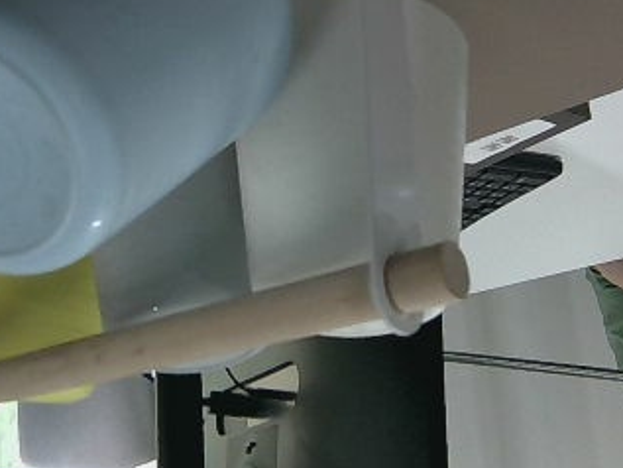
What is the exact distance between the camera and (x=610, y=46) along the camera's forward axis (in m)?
0.449

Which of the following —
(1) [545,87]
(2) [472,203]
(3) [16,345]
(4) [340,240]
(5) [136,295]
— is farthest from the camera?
(2) [472,203]

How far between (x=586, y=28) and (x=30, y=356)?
300 millimetres

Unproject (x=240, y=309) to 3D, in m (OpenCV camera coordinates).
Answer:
(-0.017, 0.018, 0.222)

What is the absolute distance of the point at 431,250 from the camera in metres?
0.194

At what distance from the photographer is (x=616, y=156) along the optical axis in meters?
0.856

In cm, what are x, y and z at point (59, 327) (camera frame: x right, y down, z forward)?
(-9.1, 3.4, 33.1)

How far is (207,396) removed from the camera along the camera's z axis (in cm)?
87.8

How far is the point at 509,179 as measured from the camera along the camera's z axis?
0.860 metres

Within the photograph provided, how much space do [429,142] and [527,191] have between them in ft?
2.195

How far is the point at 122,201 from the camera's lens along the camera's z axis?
0.172m

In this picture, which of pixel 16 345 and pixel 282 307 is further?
pixel 16 345

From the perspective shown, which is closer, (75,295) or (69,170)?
(69,170)

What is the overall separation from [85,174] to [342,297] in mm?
68

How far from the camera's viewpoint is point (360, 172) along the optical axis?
0.238 m

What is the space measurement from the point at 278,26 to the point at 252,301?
6.6cm

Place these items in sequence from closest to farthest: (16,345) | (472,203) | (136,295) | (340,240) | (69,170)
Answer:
1. (69,170)
2. (340,240)
3. (136,295)
4. (16,345)
5. (472,203)

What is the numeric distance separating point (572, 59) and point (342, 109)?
0.257 meters

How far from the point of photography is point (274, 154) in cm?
25.3

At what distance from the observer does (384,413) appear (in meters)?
0.638

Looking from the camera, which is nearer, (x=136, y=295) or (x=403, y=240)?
(x=403, y=240)

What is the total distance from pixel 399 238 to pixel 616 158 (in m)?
0.714

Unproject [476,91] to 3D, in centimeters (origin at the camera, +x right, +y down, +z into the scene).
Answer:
(8.9, -7.7, 48.9)
